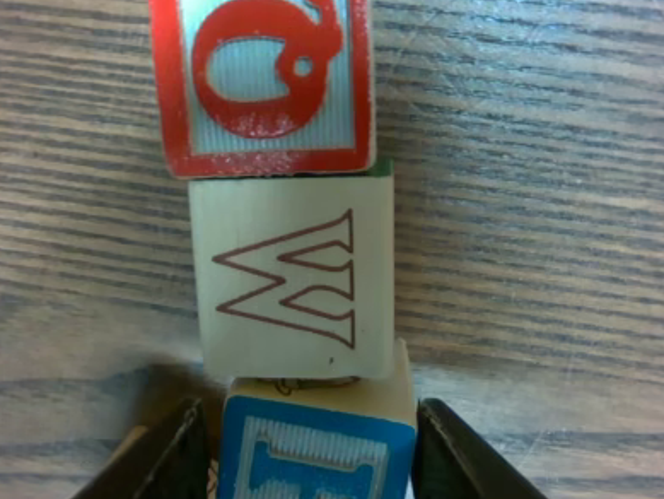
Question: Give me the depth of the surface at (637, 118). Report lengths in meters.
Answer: approx. 0.100 m

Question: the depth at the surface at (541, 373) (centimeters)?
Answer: approx. 11.4 cm

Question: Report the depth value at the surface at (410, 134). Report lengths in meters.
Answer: approx. 0.103 m

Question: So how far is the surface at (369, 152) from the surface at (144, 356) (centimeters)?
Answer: approx. 7.3 cm

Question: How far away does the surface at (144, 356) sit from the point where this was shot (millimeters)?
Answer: approx. 119 mm

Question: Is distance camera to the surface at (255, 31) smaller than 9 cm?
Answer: yes

